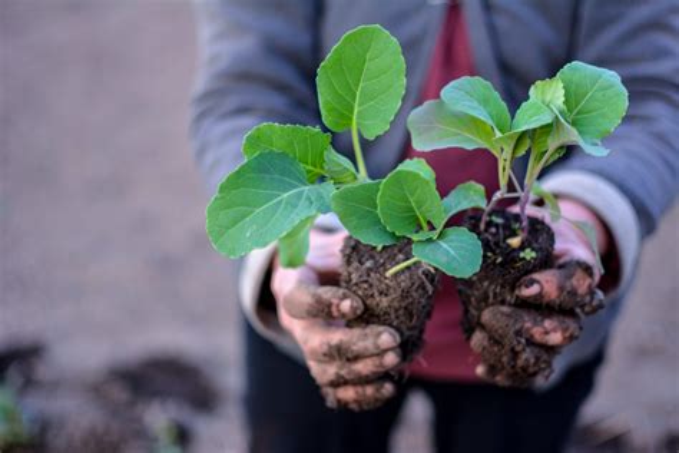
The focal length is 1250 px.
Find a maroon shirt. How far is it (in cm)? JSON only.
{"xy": [451, 174], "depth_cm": 91.3}
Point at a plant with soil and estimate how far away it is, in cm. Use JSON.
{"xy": [347, 189], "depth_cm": 70.3}
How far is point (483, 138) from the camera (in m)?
0.73
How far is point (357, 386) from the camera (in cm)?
80.1
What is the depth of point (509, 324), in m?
0.76
